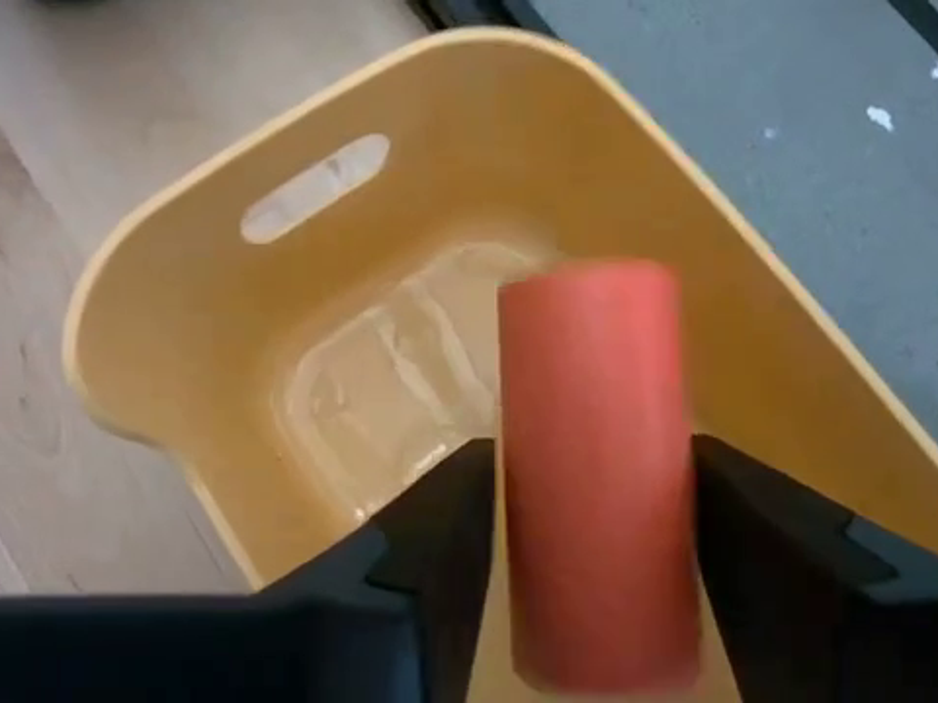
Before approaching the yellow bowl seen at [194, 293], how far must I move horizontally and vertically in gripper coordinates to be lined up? left 7.4cm and up 2.4cm
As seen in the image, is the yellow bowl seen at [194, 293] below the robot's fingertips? no
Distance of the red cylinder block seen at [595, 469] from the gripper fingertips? around 2.1cm
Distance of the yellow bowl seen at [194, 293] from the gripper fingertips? around 8.1cm
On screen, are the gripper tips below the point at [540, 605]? no
